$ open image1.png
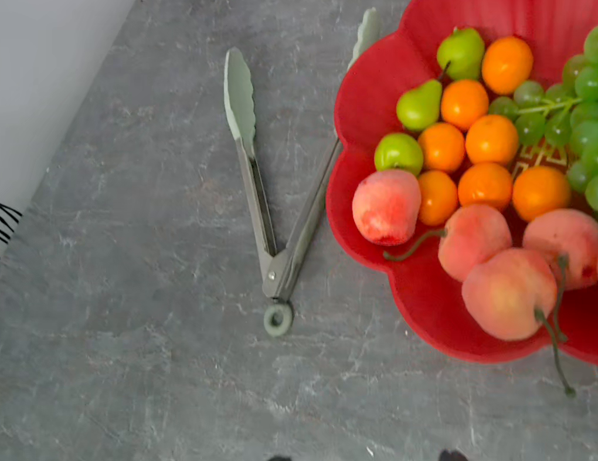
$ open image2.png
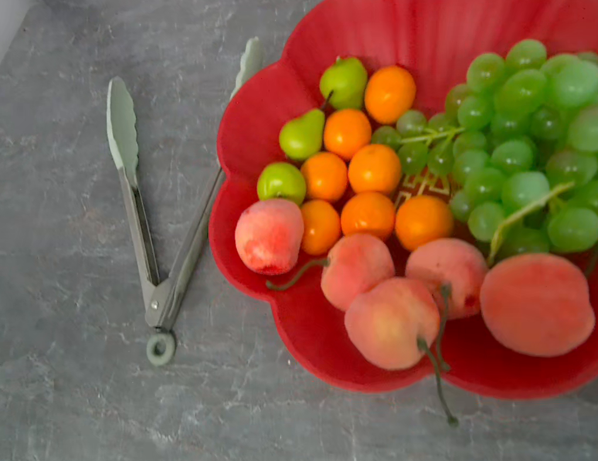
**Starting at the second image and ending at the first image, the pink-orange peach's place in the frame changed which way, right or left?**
right

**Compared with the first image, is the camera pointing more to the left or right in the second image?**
right

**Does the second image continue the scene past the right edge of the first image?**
yes

